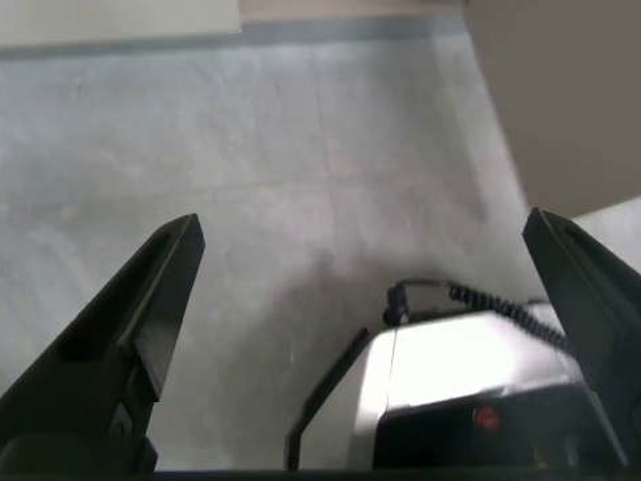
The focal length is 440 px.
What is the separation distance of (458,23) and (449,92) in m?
0.122

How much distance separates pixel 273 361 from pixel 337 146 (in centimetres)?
39.3

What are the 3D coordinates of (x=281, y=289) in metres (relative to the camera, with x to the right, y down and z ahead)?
(-0.065, 0.083, 0.729)

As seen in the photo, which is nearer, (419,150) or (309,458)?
(309,458)

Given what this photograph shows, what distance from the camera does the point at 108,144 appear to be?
759mm

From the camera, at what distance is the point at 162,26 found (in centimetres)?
66.5

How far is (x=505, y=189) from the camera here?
0.792 metres

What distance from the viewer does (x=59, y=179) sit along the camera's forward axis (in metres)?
0.739

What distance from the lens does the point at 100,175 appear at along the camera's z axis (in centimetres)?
74.8

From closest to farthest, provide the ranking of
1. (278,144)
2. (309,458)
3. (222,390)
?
(309,458)
(222,390)
(278,144)

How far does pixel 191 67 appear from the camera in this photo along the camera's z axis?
798 mm

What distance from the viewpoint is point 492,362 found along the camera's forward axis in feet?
1.577

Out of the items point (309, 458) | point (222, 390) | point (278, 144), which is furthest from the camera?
point (278, 144)

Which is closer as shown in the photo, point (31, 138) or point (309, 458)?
point (309, 458)

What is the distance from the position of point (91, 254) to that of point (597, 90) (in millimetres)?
767

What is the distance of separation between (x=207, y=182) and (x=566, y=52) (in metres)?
0.572

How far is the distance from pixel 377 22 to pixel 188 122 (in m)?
0.369

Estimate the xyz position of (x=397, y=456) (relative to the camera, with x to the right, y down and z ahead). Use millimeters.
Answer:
(83, 233, 457)

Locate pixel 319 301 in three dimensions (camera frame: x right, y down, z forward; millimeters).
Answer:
(0, 104, 727)

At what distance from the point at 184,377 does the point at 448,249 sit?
490 mm

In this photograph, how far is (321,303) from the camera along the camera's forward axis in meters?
0.726

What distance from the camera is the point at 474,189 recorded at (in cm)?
78.8

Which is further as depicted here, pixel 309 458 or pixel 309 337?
pixel 309 337
